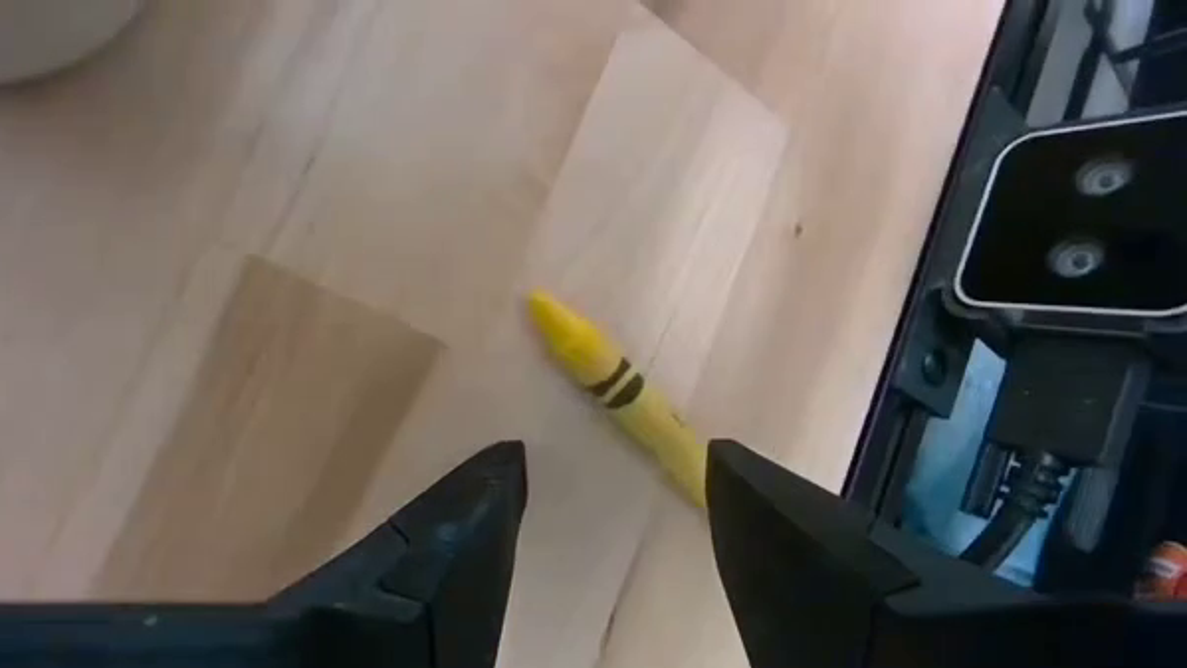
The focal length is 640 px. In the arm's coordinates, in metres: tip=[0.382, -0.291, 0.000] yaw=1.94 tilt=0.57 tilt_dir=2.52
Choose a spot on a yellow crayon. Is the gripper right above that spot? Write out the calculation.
Yellow crayon: at (609, 377)
Going straight down, the gripper lands at: (589, 464)
Error right in the image ~ 0.002 m
Error up in the image ~ 0.016 m
Image right, in the arm's axes = (cos(yaw), sin(yaw)) = (cos(1.94), sin(1.94)) = (-0.361, 0.933)
Image up, in the arm's axes = (-sin(yaw), cos(yaw)) = (-0.933, -0.361)
Move = error right * image right + error up * image up = 0.002 * (-0.361, 0.933) + 0.016 * (-0.933, -0.361) = (-0.016, -0.004) m
Goal = tip + move = (0.382, -0.291) + (-0.016, -0.004) = (0.366, -0.295) m
Length of the move = sqrt((-0.016)**2 + (-0.004)**2) = 0.016 m
Lined up (within 0.02 m)? 0.016 < 0.02, so yes
